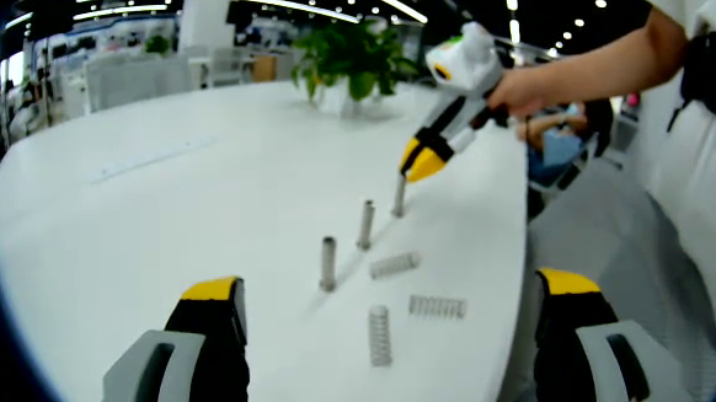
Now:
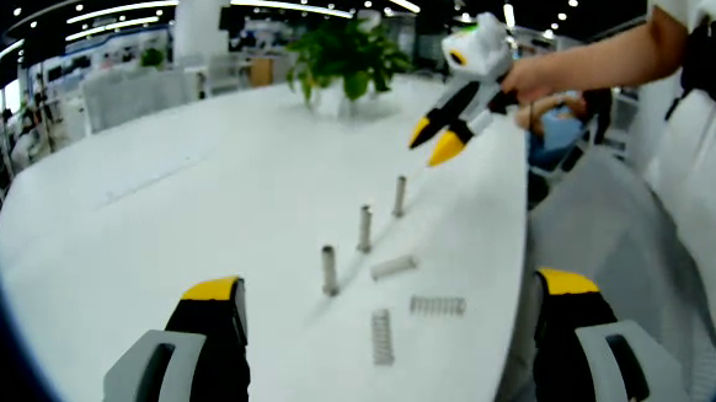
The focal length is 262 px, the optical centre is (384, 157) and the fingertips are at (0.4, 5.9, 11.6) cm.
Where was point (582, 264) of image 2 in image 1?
[583, 268]
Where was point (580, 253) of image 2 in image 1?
[581, 259]
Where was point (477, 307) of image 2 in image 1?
[477, 311]
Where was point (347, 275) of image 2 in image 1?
[345, 272]
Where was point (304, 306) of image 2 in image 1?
[301, 301]
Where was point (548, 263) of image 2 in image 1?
[548, 266]
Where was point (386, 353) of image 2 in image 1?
[384, 353]
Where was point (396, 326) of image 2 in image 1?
[395, 326]
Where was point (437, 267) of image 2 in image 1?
[436, 268]
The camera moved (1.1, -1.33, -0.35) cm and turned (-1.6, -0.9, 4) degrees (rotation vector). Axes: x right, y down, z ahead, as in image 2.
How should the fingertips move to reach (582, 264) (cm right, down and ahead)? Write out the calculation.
Same point in image 1: (583, 268)
Lens distortion: too large to triangulate
Depth by eye ≈ 20.4 cm
Right of the camera ≈ 21.3 cm
Down from the camera ≈ 11.6 cm
From the fingertips = (right, down, depth) - fingertips = (21.3, 11.6, 20.4) - (0.4, 5.9, 11.6) = (20.9, 5.7, 8.8) cm
Is that point where the fingertips would close? no
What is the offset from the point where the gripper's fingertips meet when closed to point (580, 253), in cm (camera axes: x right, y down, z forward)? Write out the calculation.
Same point in image 1: (581, 259)
Lens distortion: too large to triangulate
Depth by eye ≈ 21.9 cm
Right of the camera ≈ 22.0 cm
Down from the camera ≈ 10.9 cm
From the fingertips = (right, down, depth) - fingertips = (22.0, 10.9, 21.9) - (0.4, 5.9, 11.6) = (21.6, 5.0, 10.3) cm
Is that point where the fingertips would close? no
